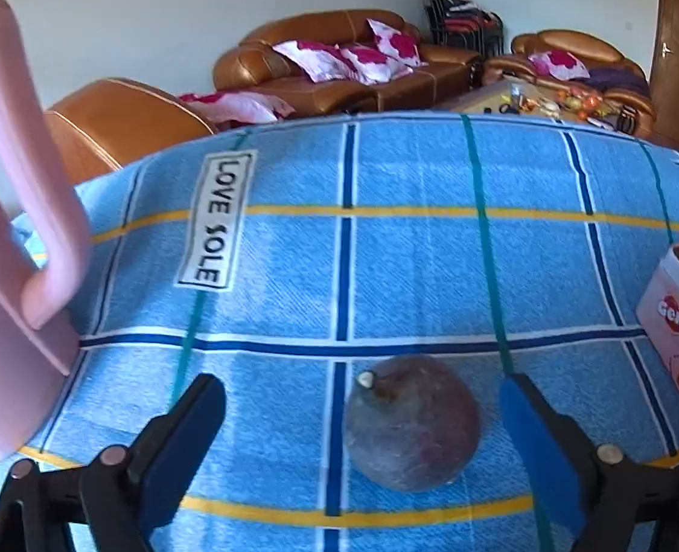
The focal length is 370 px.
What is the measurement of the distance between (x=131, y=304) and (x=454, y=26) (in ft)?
12.37

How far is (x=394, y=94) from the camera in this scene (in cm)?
190.1

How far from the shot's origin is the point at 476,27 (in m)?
2.73

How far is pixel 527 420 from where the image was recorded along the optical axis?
0.266ft

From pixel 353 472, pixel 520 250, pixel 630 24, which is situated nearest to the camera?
pixel 353 472

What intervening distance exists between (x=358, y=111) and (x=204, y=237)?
175.4 centimetres

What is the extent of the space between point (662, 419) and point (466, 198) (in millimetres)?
165

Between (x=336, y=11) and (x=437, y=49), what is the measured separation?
98.9 cm

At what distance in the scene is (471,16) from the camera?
2.72 m

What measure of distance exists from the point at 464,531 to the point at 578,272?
154mm

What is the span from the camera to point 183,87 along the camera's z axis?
73.15 inches

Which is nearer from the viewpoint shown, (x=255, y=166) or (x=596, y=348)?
(x=596, y=348)

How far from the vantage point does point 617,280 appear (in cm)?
17.6

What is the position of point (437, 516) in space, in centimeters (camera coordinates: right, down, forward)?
(3.4, 8.7, 11.0)

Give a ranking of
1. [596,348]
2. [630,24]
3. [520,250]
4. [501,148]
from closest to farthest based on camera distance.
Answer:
[596,348], [520,250], [501,148], [630,24]

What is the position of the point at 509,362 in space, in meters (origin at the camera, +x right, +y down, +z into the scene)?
(0.079, 0.040, 0.156)

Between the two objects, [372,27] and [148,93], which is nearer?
[148,93]

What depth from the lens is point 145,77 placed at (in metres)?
1.64

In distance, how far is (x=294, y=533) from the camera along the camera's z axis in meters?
0.11

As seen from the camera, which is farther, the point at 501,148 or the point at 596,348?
the point at 501,148

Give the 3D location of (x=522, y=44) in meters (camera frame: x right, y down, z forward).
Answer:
(1.703, -2.217, 2.689)

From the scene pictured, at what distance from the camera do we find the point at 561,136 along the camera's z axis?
0.21 m

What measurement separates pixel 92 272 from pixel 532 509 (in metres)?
0.28
